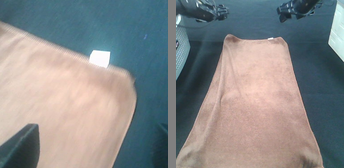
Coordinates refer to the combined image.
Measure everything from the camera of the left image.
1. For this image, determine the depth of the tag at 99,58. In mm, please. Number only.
322
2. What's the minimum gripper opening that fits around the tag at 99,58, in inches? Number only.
1.1
